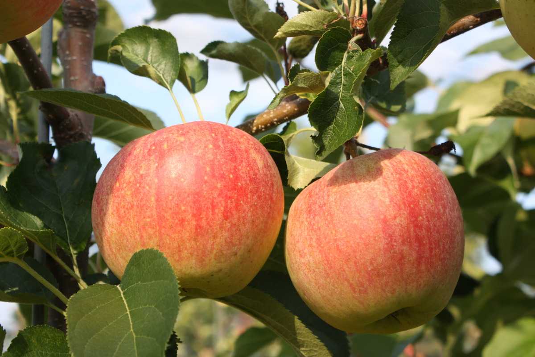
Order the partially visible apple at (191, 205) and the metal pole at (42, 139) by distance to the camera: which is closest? partially visible apple
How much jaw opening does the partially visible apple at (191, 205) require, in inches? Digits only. 3.2
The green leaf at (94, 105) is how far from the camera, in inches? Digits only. 16.5
